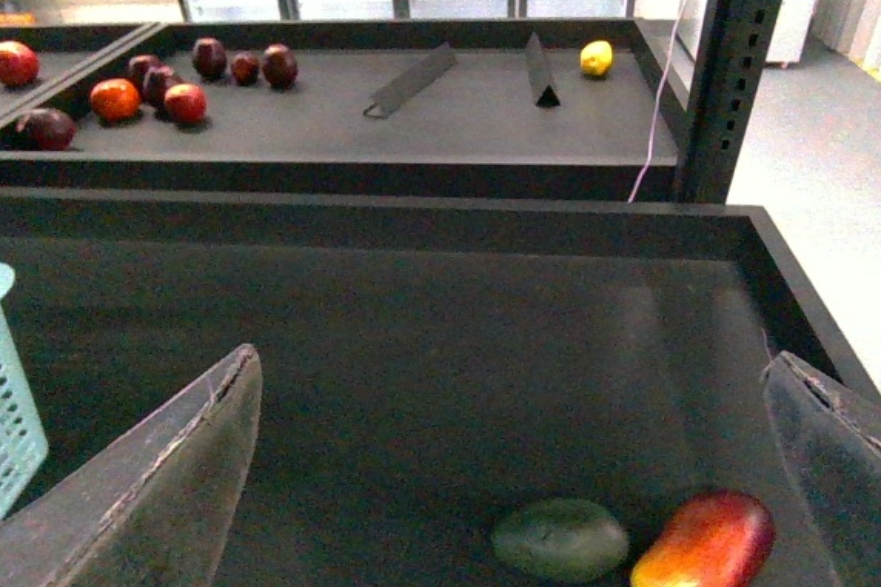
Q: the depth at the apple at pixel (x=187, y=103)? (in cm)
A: 119.6 cm
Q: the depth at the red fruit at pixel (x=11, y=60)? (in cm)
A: 141.5 cm
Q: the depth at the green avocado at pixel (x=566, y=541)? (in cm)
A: 44.3 cm
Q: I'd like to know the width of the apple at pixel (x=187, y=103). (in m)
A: 0.075 m
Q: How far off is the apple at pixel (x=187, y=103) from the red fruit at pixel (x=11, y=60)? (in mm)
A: 575 mm
